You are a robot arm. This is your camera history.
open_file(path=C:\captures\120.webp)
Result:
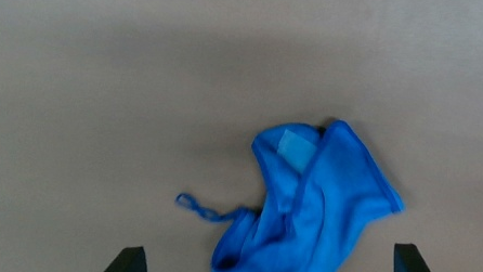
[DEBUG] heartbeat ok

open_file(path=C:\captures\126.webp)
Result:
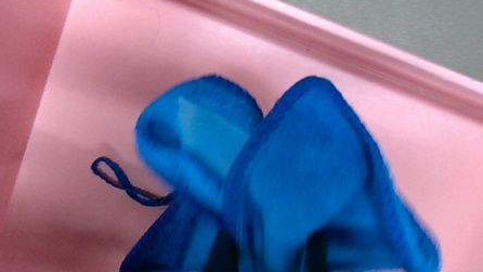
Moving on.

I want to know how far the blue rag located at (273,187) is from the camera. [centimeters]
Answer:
about 15.1cm
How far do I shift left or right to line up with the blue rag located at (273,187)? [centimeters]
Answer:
right 0.2cm
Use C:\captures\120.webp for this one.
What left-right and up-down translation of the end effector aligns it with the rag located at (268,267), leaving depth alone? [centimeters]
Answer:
left 1.3cm, then down 10.0cm
